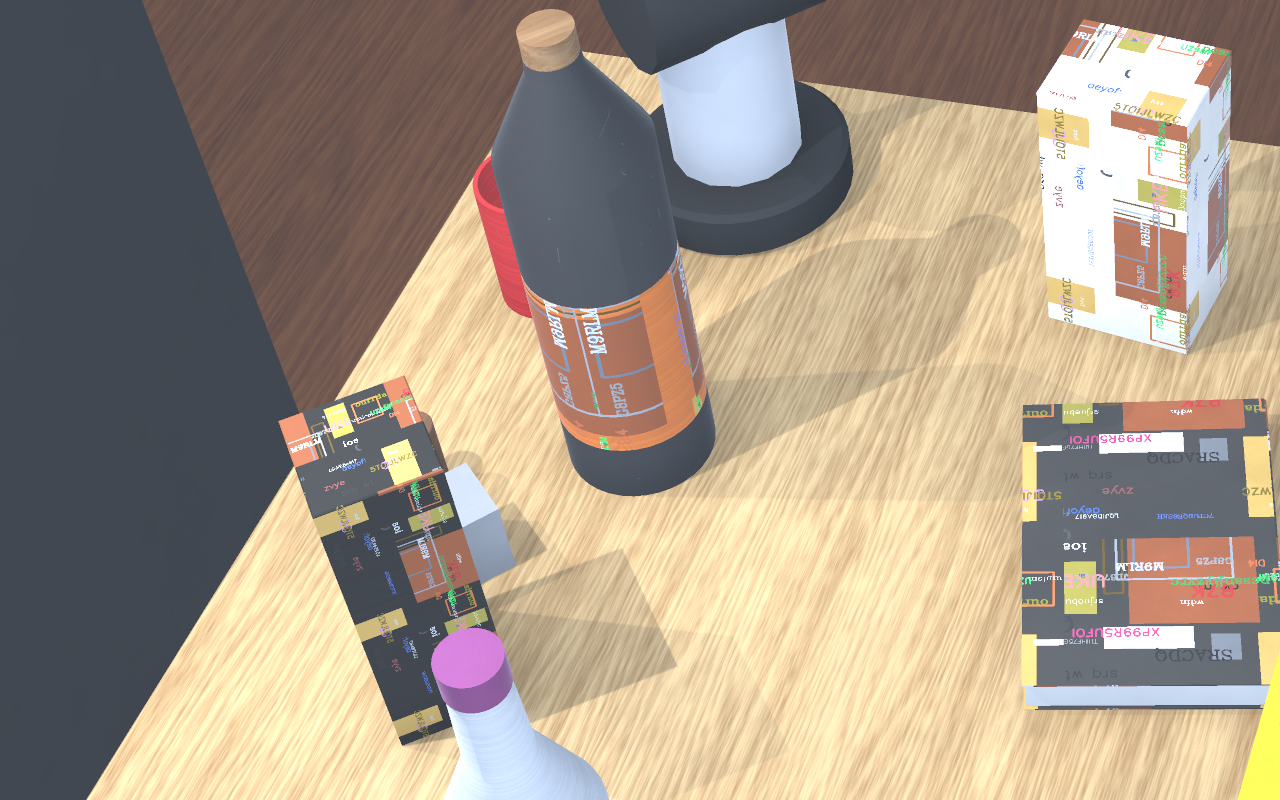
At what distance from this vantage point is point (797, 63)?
8.632 feet

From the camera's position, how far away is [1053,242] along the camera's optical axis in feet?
4.69

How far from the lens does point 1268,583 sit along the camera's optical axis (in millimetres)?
1294

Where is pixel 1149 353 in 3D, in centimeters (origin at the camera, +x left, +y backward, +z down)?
(-29.8, -144.7, -2.7)

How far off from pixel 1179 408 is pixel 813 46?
4.339 ft

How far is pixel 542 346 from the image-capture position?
54.29 inches

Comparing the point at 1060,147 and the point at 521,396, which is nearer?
the point at 1060,147

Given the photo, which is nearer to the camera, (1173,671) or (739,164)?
(1173,671)

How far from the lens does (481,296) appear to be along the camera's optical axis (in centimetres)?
157.0

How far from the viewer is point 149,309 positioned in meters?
1.97

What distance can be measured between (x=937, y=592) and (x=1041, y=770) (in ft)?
0.42

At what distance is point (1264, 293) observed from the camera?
1465 mm

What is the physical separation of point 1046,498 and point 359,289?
1260 mm

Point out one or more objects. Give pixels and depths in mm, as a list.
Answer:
- bottle (601, 267): 1301 mm

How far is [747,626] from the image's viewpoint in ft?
4.45

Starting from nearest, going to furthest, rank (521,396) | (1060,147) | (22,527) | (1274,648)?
1. (1274,648)
2. (1060,147)
3. (521,396)
4. (22,527)

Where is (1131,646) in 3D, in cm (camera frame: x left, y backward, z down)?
(-25.5, -128.1, 12.8)

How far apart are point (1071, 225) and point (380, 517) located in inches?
17.78
